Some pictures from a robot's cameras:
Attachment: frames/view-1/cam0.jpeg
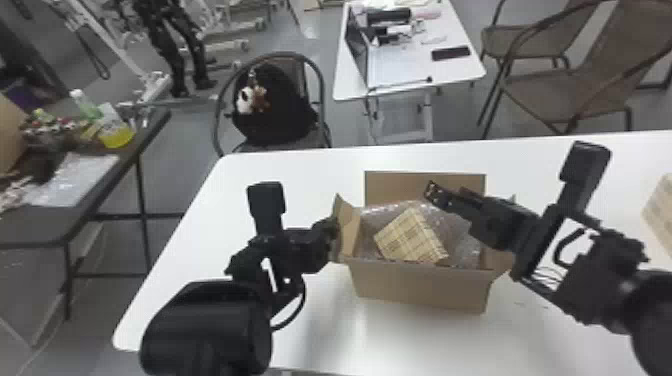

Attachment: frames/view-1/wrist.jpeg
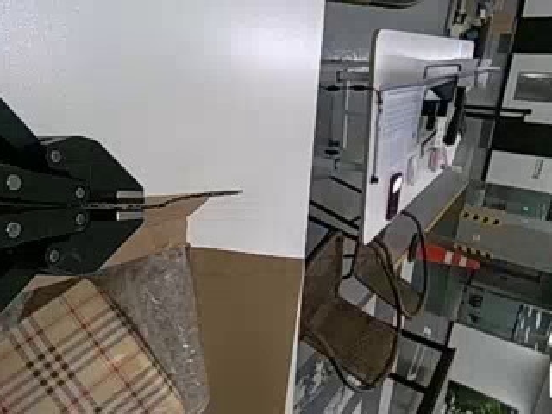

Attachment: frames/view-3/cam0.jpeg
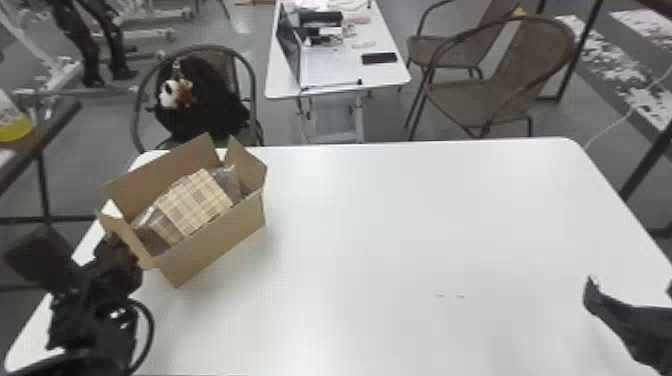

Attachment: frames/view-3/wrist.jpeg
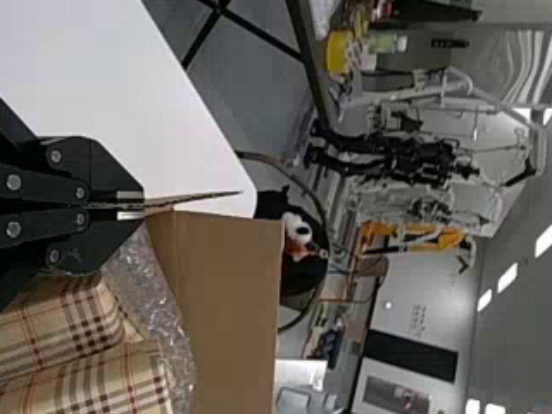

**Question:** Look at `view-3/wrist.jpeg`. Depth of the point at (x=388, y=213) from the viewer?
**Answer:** ~4.74 metres

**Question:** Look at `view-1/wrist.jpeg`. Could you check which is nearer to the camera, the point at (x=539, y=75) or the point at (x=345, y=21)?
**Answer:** The point at (x=345, y=21)

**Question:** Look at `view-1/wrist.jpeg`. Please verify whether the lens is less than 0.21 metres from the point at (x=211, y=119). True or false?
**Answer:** False

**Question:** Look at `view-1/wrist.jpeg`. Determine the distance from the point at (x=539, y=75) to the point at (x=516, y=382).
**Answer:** ~6.81 metres

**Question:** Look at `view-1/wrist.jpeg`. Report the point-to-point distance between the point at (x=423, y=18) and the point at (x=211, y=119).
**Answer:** ~3.64 metres

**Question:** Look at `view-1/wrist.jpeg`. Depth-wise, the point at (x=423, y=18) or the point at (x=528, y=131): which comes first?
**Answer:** The point at (x=423, y=18)

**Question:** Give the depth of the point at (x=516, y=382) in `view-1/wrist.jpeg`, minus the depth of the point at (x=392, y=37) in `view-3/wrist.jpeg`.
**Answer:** 6.72 metres

